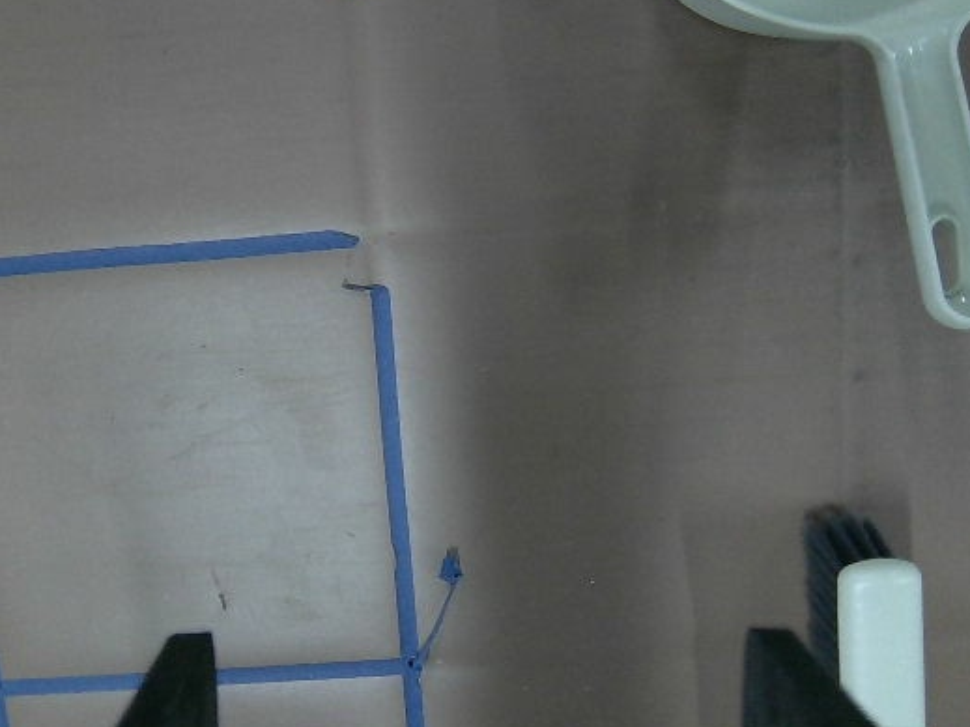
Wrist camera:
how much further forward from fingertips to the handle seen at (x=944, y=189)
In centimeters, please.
~21.7 centimeters
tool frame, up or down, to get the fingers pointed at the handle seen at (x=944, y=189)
Up
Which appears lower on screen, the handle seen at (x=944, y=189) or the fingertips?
The fingertips
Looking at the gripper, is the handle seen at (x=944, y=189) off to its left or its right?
Right
